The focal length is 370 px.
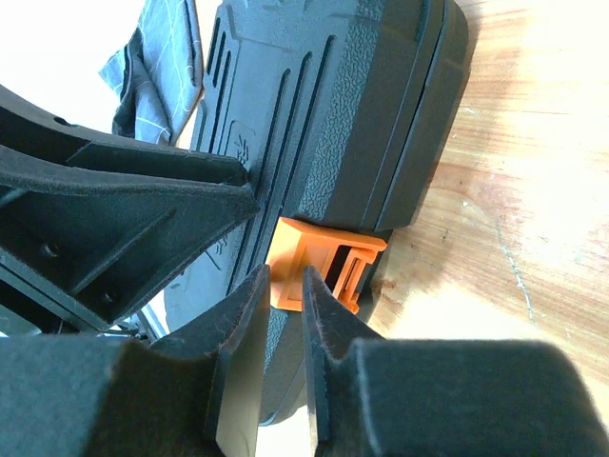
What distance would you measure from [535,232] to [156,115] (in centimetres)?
42.7

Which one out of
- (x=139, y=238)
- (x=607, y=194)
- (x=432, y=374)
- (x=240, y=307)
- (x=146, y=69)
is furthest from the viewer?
(x=146, y=69)

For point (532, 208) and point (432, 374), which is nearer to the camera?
point (432, 374)

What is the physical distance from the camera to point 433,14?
12.9 centimetres

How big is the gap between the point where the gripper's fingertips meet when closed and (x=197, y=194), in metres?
0.048

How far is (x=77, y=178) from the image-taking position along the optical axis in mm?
127

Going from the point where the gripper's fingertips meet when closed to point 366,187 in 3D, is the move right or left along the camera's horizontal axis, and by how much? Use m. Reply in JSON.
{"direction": "right", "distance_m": 0.032}

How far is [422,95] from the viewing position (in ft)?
0.453

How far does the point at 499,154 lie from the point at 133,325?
0.553 m

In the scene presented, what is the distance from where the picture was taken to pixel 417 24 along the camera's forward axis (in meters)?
0.130

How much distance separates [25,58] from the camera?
57.2cm

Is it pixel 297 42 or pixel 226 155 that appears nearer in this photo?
pixel 297 42

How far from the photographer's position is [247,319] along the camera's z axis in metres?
0.093

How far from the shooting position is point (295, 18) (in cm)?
15.0

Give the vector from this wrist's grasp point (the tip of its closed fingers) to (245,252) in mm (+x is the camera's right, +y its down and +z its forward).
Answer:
(-21, -6, 34)

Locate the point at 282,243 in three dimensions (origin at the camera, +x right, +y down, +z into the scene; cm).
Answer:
(-0.8, 0.7, 14.7)

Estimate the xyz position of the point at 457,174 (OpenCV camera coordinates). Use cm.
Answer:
(6.9, -2.3, 16.4)

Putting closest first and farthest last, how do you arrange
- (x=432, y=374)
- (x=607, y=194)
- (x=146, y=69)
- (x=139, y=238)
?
(x=432, y=374)
(x=607, y=194)
(x=139, y=238)
(x=146, y=69)

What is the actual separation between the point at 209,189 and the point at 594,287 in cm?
14.4

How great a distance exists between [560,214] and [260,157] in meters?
0.122

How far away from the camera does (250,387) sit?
105 millimetres

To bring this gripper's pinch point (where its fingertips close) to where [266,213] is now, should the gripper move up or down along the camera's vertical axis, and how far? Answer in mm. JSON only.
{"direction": "up", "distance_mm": 25}

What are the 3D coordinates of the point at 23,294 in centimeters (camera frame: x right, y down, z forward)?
(-10.4, 2.5, 13.6)

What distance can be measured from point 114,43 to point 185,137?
1.116 ft

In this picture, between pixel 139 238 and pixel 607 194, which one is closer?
pixel 607 194

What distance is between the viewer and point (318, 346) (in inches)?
2.95
